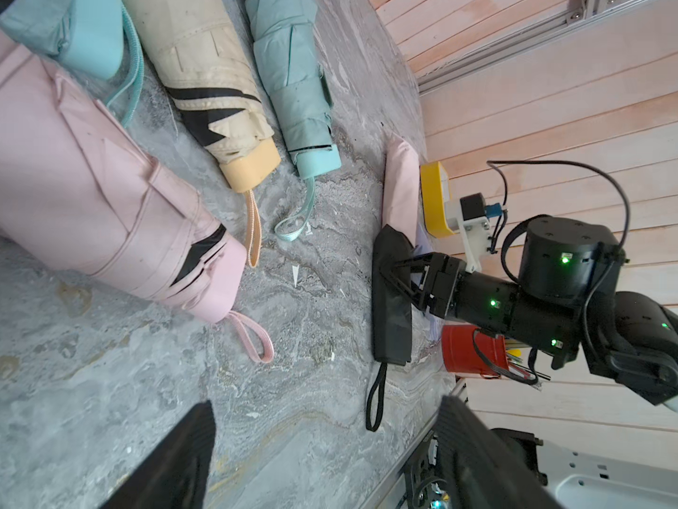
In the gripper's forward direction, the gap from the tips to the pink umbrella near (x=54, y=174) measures 0.05 metres.
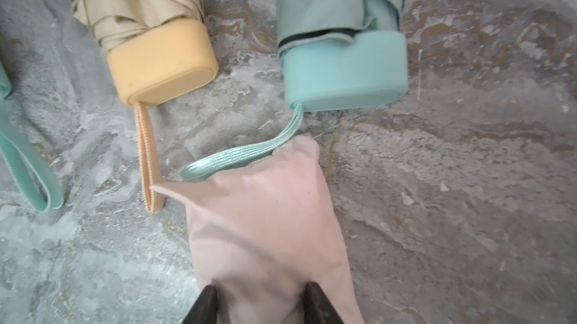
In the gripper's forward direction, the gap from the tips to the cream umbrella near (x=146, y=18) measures 0.07 metres.
